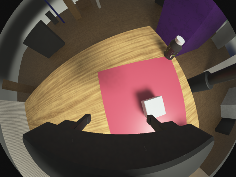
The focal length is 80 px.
Q: Estimate the camera's range to the bottle located at (174, 48). A rough figure will do. Answer in a sentence.
A: Measured from the camera, the bottle located at (174, 48) is 188 millimetres away.
Q: Tell me how far into the scene the block located at (154, 106) sits, measured from the camera. A rough figure will do. Answer in a sentence.
A: The camera sees the block located at (154, 106) at a depth of 192 millimetres.
Q: Say the depth of the surface at (57, 59). A rough figure will do. Answer in a sentence.
A: Looking through the camera, the surface at (57, 59) is about 1210 millimetres away.
Q: Camera-to-surface at (105, 14) range? A rough figure will do. Answer in a sentence.
A: Along the camera's viewing axis, the surface at (105, 14) is 1243 millimetres out.
Q: whether the surface at (144, 16) is farther from the viewer than the surface at (77, 110)
Yes or no?
A: yes
